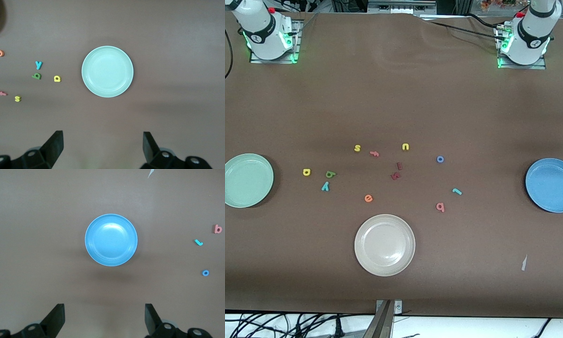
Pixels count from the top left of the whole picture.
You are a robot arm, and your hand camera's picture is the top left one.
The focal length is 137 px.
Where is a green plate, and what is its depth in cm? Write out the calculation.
Position in the image: (107, 71)
Endpoints: (89, 53), (126, 90)
Size in pixels = √((126 - 89)² + (90 - 53)²) = 52 px
Actual size ≈ 19.9 cm
Depth = focal length · actual size / size in pixels = 137 · 19.9 / 52 = 52.4 cm
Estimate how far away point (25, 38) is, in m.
0.525
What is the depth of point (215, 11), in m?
0.485
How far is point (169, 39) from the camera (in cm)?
51.1
